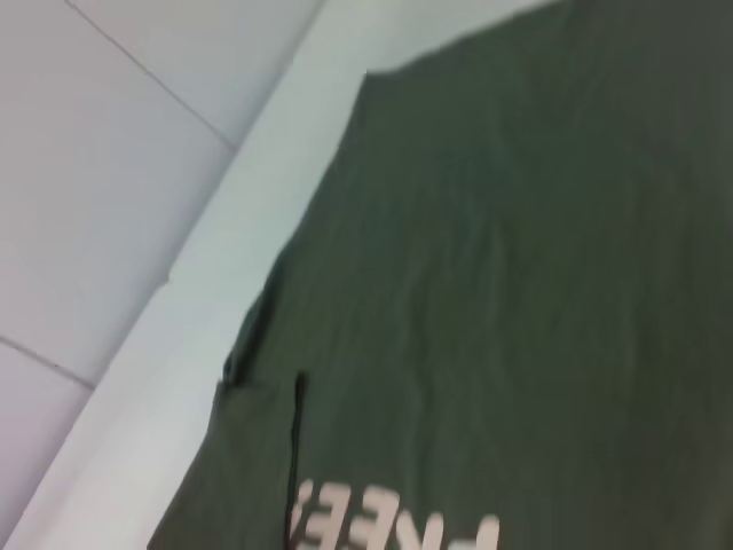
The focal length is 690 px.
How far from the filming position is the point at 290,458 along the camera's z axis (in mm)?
500

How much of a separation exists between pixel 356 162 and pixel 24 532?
0.52 metres

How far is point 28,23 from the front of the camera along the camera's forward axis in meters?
0.82

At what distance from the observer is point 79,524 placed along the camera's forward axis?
26.26 inches

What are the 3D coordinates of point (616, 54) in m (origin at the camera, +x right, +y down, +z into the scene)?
(0.182, -0.167, 0.525)

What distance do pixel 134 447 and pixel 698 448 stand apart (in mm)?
532

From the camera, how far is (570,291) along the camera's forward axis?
16.34 inches

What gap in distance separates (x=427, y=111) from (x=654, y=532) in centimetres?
46.3

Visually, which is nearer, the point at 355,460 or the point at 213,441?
the point at 355,460

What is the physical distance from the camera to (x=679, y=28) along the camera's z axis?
19.48 inches

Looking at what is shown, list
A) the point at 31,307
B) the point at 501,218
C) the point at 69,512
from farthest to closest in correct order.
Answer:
the point at 31,307, the point at 69,512, the point at 501,218

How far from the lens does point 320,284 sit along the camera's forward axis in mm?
614

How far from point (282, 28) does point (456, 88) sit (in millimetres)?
479

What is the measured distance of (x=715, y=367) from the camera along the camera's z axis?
32.9 centimetres

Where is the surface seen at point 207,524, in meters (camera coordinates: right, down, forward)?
(-0.123, 0.183, 0.518)

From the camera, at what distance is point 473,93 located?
0.63 meters

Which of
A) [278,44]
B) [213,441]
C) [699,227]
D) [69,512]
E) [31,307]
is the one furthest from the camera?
[278,44]

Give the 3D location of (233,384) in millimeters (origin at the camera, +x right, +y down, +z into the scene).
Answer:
(-120, 91, 595)

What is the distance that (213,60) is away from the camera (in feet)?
3.18

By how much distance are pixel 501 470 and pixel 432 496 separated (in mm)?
46

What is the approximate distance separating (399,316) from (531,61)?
25.9 centimetres

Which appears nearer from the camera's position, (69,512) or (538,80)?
(538,80)

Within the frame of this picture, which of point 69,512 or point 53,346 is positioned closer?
point 69,512
